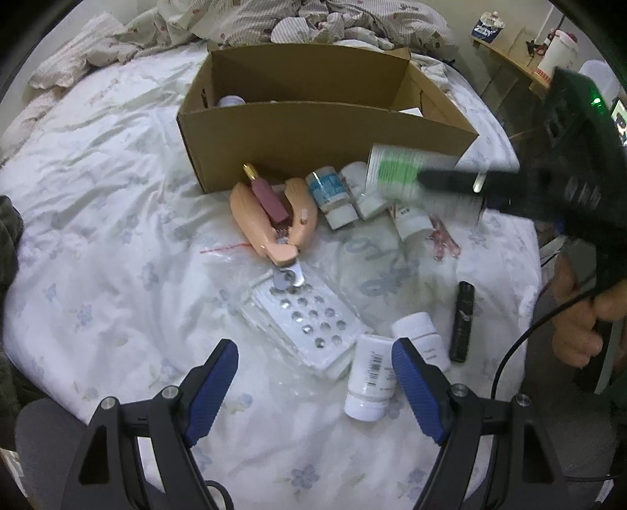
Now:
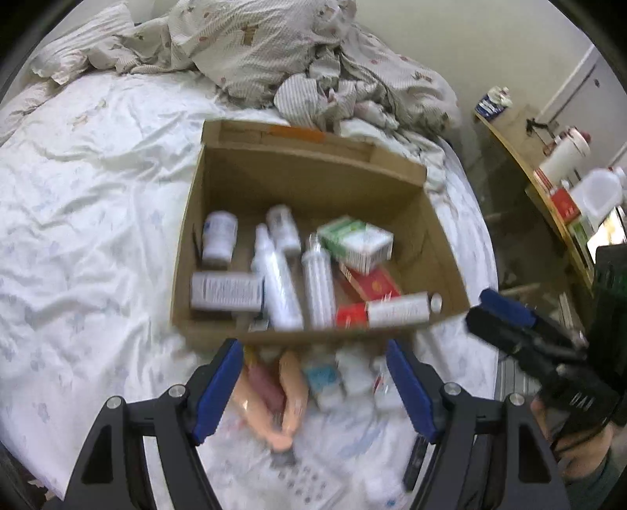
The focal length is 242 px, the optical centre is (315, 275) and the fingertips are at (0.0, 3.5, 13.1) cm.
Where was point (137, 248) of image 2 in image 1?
[159, 135]
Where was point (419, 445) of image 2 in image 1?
[464, 293]
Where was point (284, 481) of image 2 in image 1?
[288, 312]
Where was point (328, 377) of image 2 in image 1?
[333, 184]
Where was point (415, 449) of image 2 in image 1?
[460, 300]
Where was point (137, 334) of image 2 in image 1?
[152, 190]
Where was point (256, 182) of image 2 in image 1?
[259, 73]
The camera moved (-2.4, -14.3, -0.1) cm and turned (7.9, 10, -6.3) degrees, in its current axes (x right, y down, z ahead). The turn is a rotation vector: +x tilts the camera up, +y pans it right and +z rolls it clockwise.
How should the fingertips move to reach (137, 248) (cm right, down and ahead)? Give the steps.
Match in image 1: (159, 135)
Lens distortion: too large to triangulate
Depth by eye ≈ 21.7 cm
Right of the camera ≈ -19.9 cm
Down from the camera ≈ -3.0 cm
From the fingertips = (right, down, depth) − fingertips = (-19.9, -3.0, 21.7) − (0.0, 3.5, 13.1) = (-19.9, -6.5, 8.6) cm
Between the fingers? no
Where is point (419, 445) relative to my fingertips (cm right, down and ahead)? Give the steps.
Match in image 1: (464, 293)
Lens distortion: too large to triangulate
Depth by eye ≈ 21.9 cm
Right of the camera ≈ 12.6 cm
Down from the camera ≈ 20.4 cm
From the fingertips = (right, down, depth) − fingertips = (12.6, 20.4, 21.9) − (0.0, 3.5, 13.1) = (12.6, 16.9, 8.8) cm
Between the fingers? no
